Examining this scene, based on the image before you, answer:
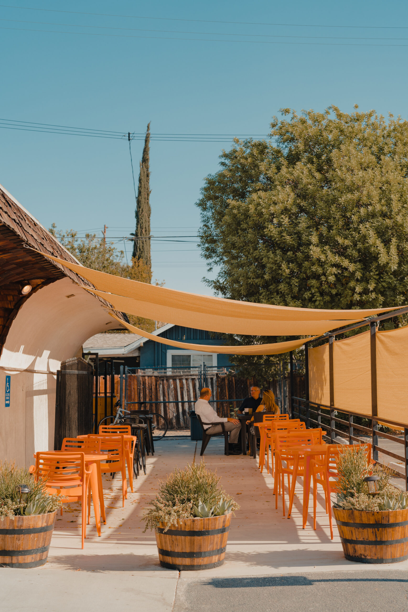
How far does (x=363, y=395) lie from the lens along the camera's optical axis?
6.43 m

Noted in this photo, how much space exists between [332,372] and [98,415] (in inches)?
260

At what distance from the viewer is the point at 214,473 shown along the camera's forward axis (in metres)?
4.00

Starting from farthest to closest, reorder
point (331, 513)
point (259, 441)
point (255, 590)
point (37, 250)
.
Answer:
point (259, 441), point (331, 513), point (37, 250), point (255, 590)

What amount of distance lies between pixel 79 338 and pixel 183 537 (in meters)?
7.21

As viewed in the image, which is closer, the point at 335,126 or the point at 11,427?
the point at 11,427

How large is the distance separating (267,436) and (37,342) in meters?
3.70

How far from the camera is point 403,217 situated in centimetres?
1188

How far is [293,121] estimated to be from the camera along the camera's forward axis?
46.6ft

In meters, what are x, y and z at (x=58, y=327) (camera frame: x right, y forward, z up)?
(-2.31, 8.31, -0.34)

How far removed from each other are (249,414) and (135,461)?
2.83 meters

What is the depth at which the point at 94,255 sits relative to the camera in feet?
112

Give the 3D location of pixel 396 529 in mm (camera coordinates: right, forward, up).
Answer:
(1353, 3684, -1570)

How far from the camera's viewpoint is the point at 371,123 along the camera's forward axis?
46.0 feet

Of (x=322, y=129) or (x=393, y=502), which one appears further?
(x=322, y=129)

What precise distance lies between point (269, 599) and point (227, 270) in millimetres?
11092

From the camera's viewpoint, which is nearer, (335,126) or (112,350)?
(335,126)

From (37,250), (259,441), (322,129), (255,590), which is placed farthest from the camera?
(322,129)

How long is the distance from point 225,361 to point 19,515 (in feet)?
54.6

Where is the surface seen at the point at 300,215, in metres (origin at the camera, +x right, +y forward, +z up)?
(2.38, 12.95, 2.23)

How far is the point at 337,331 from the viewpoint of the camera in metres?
8.44

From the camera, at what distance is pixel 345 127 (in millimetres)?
13562

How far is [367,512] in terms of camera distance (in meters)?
3.68
